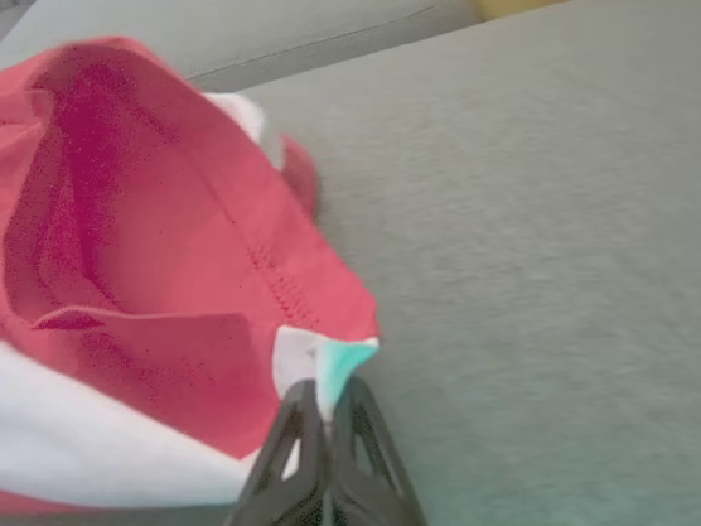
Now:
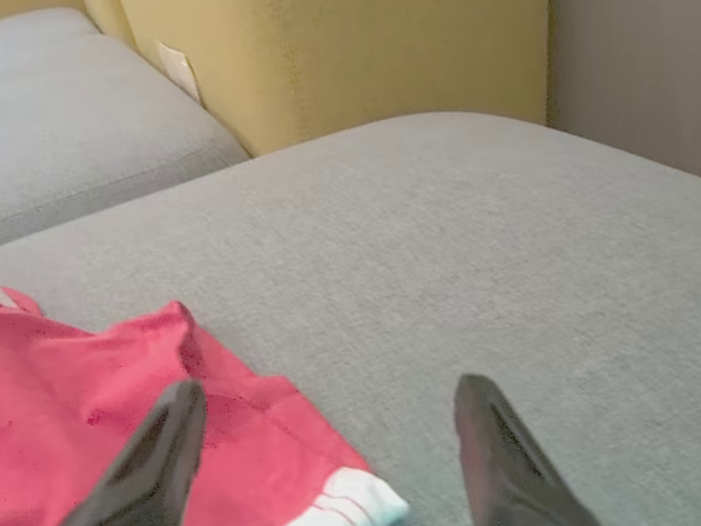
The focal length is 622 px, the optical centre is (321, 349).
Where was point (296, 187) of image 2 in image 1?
[610, 40]
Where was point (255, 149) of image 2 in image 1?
[490, 10]
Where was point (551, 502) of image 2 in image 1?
on the gripper
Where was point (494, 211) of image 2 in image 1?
out of view
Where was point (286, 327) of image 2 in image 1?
[658, 208]
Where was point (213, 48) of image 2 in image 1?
out of view
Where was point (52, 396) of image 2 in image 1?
moved
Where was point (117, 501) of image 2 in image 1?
on the gripper
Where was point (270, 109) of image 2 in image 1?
out of view
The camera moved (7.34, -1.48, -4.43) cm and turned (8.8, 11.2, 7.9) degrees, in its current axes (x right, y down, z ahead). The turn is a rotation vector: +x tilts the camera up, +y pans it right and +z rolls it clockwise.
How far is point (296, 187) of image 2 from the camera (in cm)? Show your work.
Same point in image 1: (610, 40)
Lens distortion: small
Corrected for the turn = (610, 40) rotated by (-8.8, -11.2, -7.9) degrees = (428, 142)
Shift in x = 428 - 296 = 132 px
Pixels from centre = 428 - 321 = 107 px
Depth = (focal length · move right - pixels from centre · move ahead) / shift = (622 · 7.34 - 107 · (-4.43)) / 132 = (4565.48 - (-474.01)) / 132 = 5039.49 / 132 = 38.2 cm
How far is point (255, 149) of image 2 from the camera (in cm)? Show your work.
Same point in image 1: (490, 10)
Lens distortion: small
Corrected for the turn = (490, 10) rotated by (-8.8, -11.2, -7.9) degrees = (321, 122)
Shift in x = 321 - 255 = 66 px
Pixels from centre = 321 - 321 = 0 px
Depth = (focal length · move right - pixels from centre · move ahead) / shift = (622 · 7.34 - 0 · (-4.43)) / 66 = (4565.48 - 0) / 66 = 4565.48 / 66 = 69.2 cm
